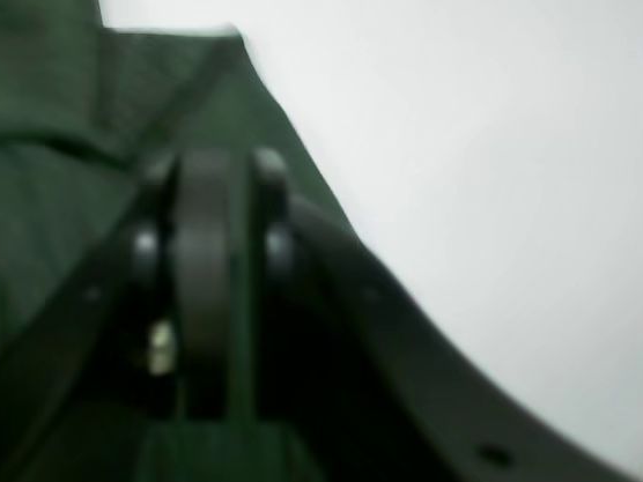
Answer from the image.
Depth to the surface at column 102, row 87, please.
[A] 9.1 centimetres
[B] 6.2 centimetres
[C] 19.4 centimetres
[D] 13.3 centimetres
[C]
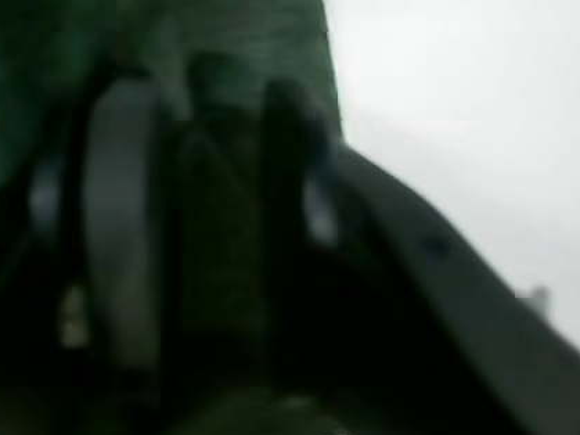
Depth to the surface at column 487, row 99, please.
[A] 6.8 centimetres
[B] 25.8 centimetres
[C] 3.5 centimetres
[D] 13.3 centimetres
[D]
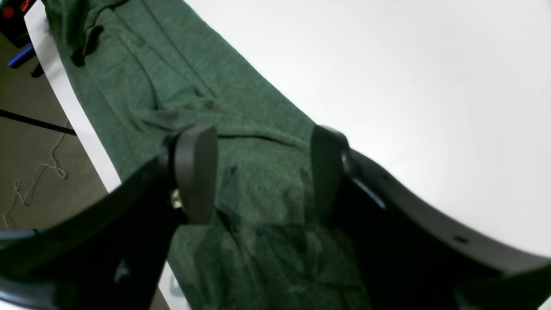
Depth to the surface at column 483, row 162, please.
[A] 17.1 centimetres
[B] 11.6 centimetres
[A]
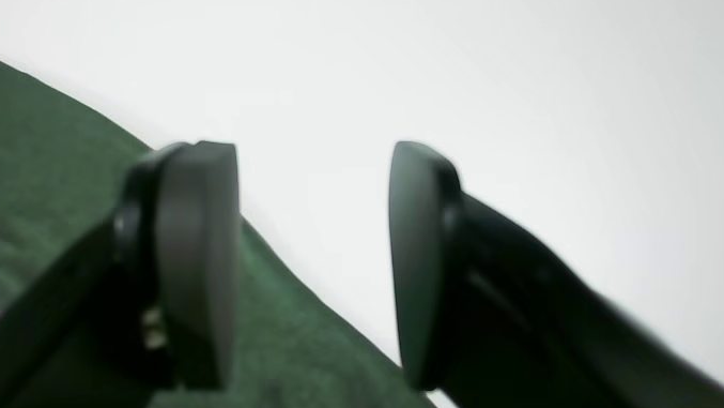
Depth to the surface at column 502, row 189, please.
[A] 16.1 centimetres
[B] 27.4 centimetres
[B]
